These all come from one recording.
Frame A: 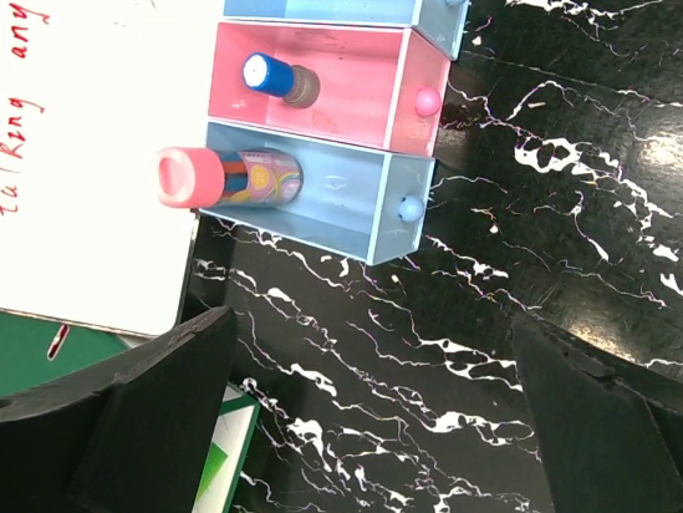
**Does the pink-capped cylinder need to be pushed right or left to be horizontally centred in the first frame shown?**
right

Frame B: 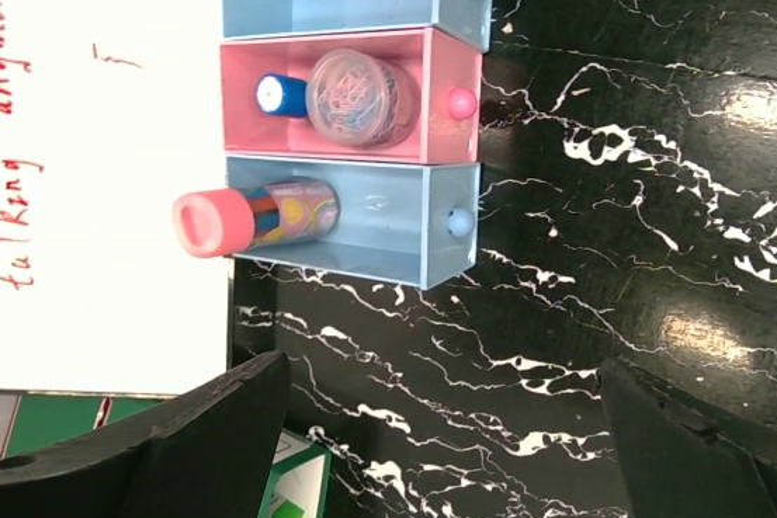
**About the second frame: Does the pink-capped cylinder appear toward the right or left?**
left

